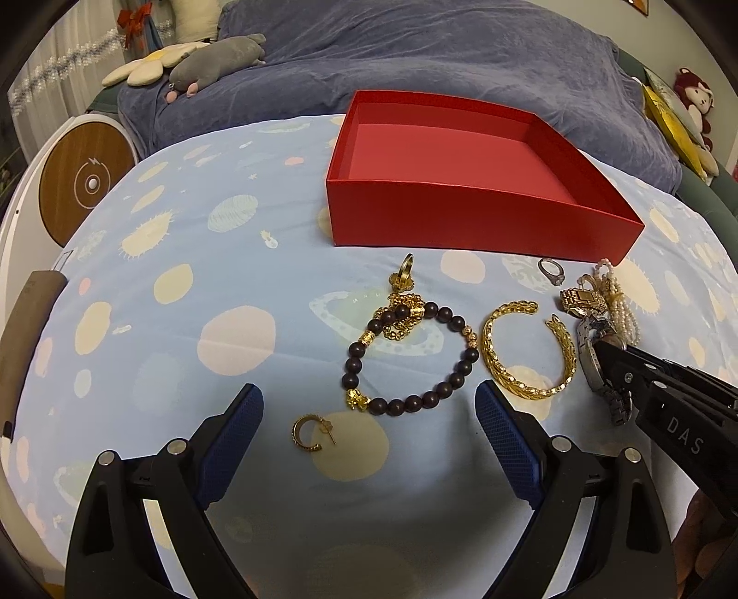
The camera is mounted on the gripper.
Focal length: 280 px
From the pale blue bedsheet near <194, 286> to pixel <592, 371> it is 254 millimeters.
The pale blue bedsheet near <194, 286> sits 167 millimeters from the camera.
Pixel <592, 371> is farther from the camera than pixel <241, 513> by 28 millimeters.
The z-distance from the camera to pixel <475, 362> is 138 millimeters.
